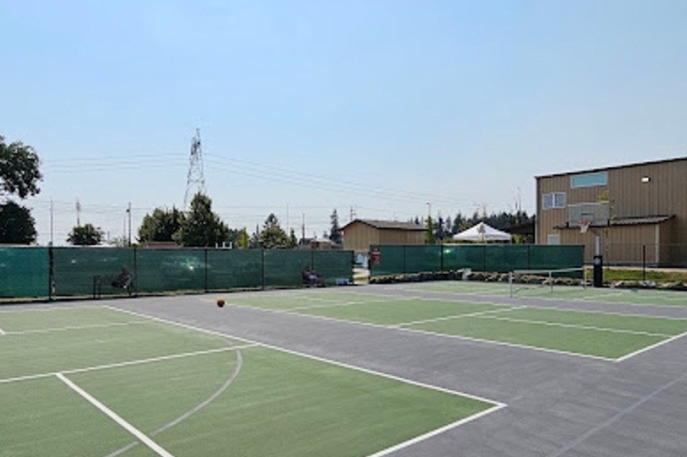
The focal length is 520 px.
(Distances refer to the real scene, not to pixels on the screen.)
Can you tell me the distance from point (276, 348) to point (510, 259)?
2940cm

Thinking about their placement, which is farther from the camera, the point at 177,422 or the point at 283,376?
the point at 283,376

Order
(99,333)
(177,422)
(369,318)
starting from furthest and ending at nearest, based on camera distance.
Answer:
(369,318)
(99,333)
(177,422)

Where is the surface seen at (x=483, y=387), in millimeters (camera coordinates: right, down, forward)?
(1964, 2245, 7044)

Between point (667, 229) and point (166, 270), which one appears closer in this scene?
point (166, 270)

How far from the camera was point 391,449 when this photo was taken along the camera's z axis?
4796 mm

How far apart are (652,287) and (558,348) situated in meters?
19.7

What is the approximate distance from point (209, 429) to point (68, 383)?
130 inches

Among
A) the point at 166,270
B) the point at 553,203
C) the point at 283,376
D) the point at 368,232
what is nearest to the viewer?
the point at 283,376

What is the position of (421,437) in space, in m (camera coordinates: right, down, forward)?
(0.80, 2.15, 5.11)

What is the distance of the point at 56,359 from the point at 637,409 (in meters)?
9.29

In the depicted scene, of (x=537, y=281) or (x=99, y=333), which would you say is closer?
(x=99, y=333)

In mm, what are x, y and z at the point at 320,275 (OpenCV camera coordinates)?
(-1361, 2890, 30561)

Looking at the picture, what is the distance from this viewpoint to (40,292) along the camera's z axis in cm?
2186

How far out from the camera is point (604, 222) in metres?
43.7

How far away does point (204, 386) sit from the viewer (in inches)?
286

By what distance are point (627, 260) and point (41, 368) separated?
43.0 meters

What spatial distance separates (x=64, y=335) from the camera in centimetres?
1219

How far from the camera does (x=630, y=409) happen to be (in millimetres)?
6044

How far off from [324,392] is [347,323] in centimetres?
709

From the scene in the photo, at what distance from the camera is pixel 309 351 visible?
9.86 metres

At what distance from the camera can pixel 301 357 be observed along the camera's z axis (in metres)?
9.28

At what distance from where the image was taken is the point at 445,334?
465 inches
